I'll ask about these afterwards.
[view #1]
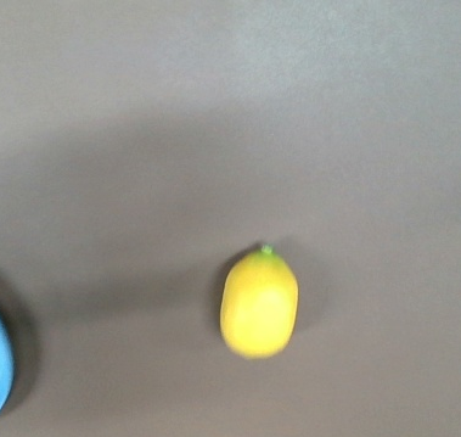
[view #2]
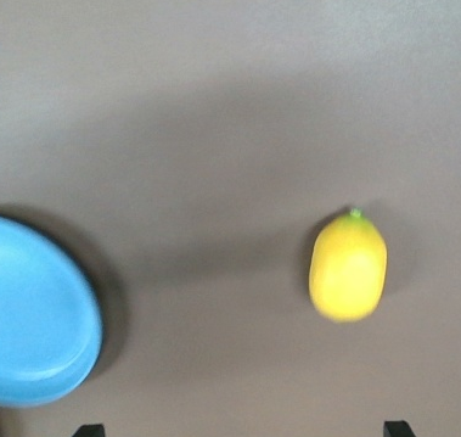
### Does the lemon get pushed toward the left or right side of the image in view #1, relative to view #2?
left

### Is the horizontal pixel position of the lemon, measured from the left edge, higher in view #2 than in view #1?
yes

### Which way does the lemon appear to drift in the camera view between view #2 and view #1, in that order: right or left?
left

